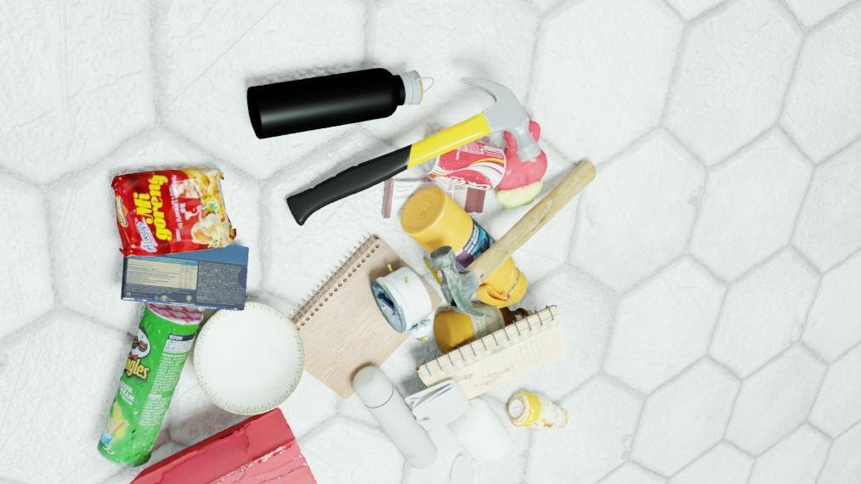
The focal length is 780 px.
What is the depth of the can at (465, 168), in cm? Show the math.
Edge pixels: (425, 164), (502, 179)
Actual span across the line of sight ≈ 10.5 cm
Apparent span = √((502 − 425)² + (179 − 164)²) = 78 px
Depth = focal length × actual span ÷ apparent span = 780 × 10.5 ÷ 78 = 105.0 cm
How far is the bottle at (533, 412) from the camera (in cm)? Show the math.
Edge pixels: (506, 405), (568, 417)
Actual span across the line of sight ≈ 10.8 cm
Apparent span = √((568 − 506)² + (417 − 405)²) = 63 px
Depth = focal length × actual span ÷ apparent span = 780 × 10.8 ÷ 63 = 133.7 cm
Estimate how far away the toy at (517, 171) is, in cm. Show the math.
Edge pixels: (529, 121), (518, 207)
Actual span across the line of sight ≈ 12.3 cm
Apparent span = √((529 − 518)² + (207 − 121)²) = 87 px
Depth = focal length × actual span ÷ apparent span = 780 × 12.3 ÷ 87 = 110.3 cm
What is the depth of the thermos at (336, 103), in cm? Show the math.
Edge pixels: (248, 114), (425, 84)
Actual span across the line of sight ≈ 21.7 cm
Apparent span = √((425 − 248)² + (114 − 84)²) = 180 px
Depth = focal length × actual span ÷ apparent span = 780 × 21.7 ÷ 180 = 94.0 cm
